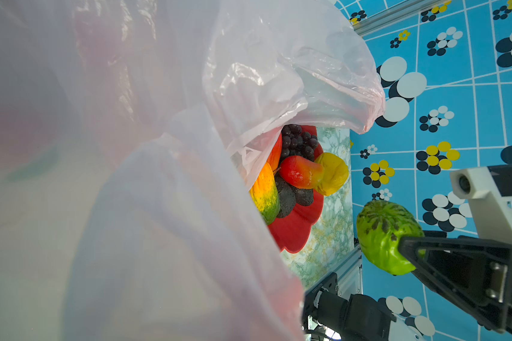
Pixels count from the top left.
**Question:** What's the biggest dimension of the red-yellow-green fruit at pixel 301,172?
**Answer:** 73 millimeters

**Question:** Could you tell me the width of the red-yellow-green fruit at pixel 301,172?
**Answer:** 47 millimeters

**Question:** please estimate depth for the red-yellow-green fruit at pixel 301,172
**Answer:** 334 millimeters

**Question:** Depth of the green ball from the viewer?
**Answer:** 221 millimeters

